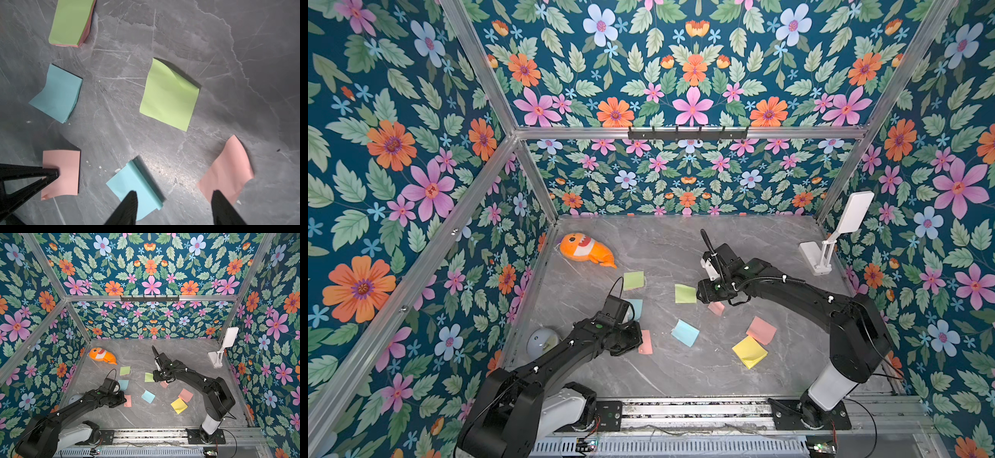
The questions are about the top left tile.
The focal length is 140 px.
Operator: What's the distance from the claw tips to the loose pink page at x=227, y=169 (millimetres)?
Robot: Approx. 94 millimetres
